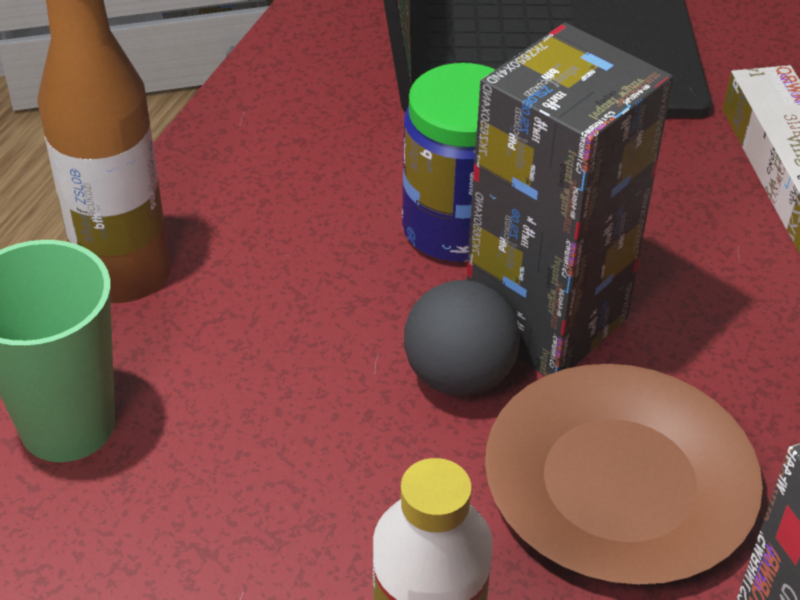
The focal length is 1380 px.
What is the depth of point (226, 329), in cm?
84.0
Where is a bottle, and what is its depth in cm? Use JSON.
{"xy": [432, 539], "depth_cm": 59.3}
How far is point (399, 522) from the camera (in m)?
0.60
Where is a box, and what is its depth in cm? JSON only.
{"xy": [565, 189], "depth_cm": 71.5}
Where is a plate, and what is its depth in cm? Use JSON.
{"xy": [623, 474], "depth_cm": 76.1}
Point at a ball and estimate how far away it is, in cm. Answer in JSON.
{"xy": [461, 338], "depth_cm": 75.8}
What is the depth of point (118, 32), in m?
2.22
